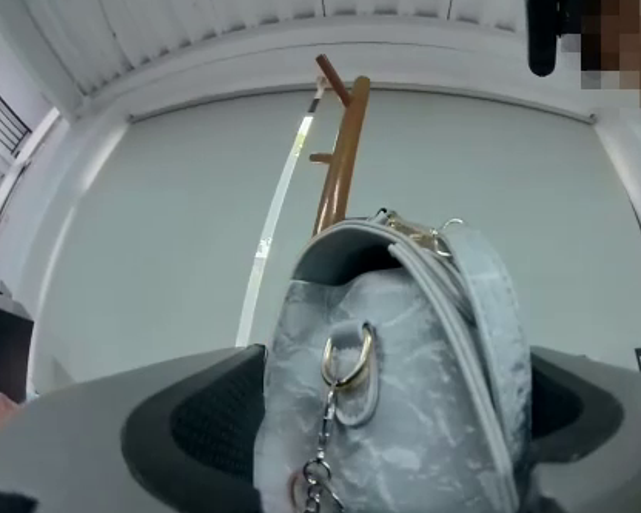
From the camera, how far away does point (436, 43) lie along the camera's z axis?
81.4cm

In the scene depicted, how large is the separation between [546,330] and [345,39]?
1.584m

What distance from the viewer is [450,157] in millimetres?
776

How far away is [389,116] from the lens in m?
0.939

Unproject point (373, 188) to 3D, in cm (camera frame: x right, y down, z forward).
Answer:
(18.5, -24.5, 79.7)

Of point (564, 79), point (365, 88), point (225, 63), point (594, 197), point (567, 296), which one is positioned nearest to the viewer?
point (365, 88)

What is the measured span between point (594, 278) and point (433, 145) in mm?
822

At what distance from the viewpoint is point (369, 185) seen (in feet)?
2.646

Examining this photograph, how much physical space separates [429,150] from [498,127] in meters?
0.428

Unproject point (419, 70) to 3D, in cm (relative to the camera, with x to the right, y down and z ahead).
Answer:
(46.9, -99.1, 92.4)

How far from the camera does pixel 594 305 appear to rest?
429mm

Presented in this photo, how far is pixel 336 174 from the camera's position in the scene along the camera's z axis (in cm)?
25.5

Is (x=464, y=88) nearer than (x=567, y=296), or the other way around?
(x=567, y=296)

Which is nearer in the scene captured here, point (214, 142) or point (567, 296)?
point (567, 296)

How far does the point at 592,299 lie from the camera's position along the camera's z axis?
1.434 ft

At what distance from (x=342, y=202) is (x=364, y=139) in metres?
0.811

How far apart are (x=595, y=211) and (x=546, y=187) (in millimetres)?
265

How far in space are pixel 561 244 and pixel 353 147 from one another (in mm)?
839

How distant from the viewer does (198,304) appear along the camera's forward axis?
0.793 m

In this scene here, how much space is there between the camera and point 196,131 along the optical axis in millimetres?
1243

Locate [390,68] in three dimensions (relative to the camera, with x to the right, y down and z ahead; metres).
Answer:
(0.318, -1.003, 0.971)

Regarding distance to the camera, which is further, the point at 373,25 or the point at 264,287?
the point at 373,25

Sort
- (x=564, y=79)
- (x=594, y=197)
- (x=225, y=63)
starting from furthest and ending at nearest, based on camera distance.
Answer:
(x=225, y=63)
(x=564, y=79)
(x=594, y=197)
